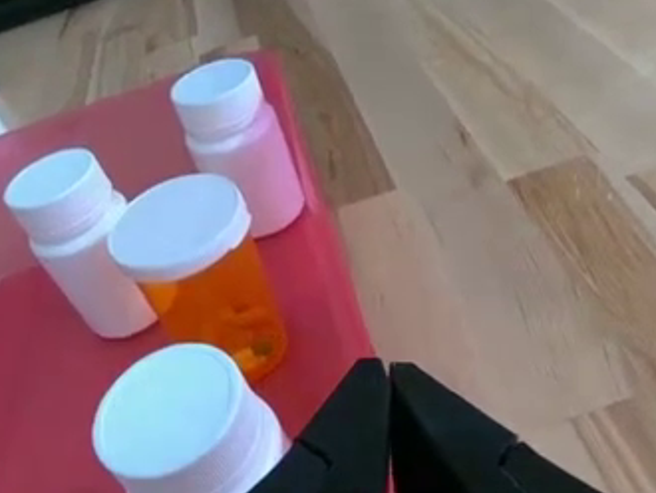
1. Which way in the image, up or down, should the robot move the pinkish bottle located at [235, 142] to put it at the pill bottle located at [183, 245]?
down
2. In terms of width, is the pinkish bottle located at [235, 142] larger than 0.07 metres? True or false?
false
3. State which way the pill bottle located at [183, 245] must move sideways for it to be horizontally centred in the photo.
right
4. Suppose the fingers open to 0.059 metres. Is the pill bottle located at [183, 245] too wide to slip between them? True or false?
false
